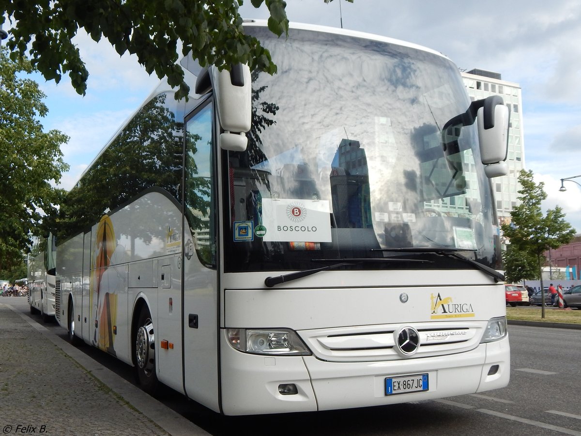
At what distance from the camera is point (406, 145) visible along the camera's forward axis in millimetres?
5500

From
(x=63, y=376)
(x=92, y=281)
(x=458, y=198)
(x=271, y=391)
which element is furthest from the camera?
(x=92, y=281)

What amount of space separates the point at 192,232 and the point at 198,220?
0.18 m

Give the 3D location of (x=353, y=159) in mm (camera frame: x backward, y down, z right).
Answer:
(-5293, -475, 515)

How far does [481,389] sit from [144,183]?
14.4ft

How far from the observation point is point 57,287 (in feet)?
53.2

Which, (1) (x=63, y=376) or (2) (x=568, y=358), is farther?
(2) (x=568, y=358)

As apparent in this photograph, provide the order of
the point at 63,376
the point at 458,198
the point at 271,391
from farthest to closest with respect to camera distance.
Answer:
the point at 63,376 → the point at 458,198 → the point at 271,391

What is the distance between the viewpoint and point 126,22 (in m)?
5.16

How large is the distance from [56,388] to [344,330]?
14.1 ft

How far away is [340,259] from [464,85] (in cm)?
239

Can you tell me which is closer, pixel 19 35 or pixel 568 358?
pixel 19 35

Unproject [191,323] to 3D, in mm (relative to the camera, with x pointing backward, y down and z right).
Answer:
(-5625, 912, -858)

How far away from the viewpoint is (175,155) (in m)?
6.41

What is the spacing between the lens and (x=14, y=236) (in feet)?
82.5

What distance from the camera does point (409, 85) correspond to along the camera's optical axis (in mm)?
5777

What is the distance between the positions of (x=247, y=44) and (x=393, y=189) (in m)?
1.64

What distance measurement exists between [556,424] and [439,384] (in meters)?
1.59

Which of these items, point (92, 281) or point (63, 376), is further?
point (92, 281)

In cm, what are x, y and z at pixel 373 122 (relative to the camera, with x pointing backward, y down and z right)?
(-546, -80, 69)

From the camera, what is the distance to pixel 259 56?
16.4ft

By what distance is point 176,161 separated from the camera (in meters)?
6.34

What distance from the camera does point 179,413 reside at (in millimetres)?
6746
